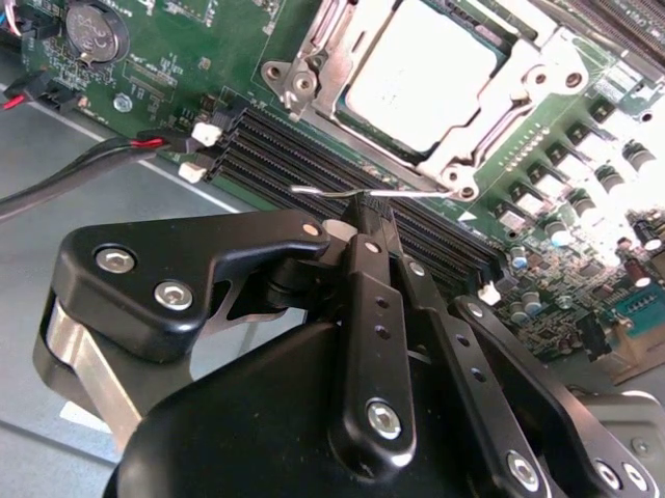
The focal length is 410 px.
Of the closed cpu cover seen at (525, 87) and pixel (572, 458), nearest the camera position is pixel (572, 458).
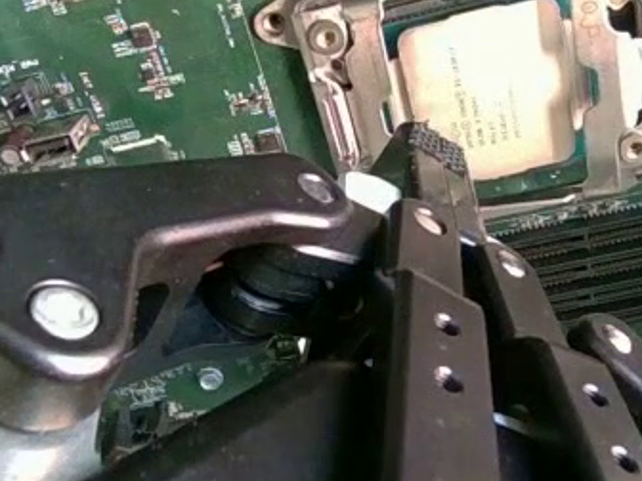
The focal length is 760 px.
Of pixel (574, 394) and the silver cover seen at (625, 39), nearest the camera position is pixel (574, 394).
